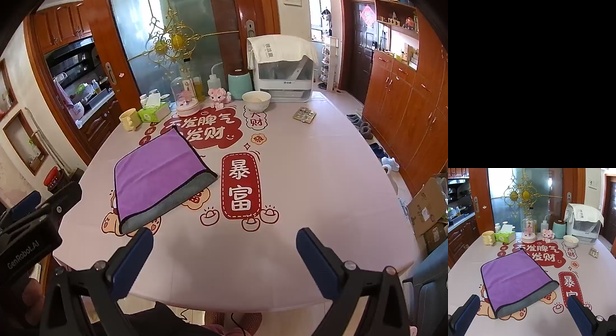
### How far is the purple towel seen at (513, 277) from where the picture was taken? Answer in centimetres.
approx. 47.8 cm

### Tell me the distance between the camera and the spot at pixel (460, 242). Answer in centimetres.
approx. 146.8 cm

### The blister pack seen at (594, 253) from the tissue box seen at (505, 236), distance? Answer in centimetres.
approx. 65.9 cm

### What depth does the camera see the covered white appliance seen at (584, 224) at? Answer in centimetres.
approx. 70.1 cm

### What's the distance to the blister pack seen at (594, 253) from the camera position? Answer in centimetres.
approx. 67.3 cm

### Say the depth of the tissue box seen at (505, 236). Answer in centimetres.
approx. 72.3 cm

